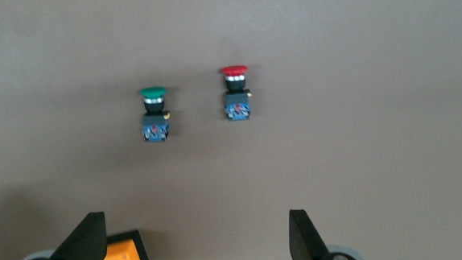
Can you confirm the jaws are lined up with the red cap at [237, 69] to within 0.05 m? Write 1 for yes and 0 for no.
0
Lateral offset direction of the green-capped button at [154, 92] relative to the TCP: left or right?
My answer: left.
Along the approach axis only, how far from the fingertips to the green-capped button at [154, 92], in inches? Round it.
The green-capped button at [154, 92] is 12 in ahead.
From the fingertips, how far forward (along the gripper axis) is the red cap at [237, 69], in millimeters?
I'd say 300 mm.
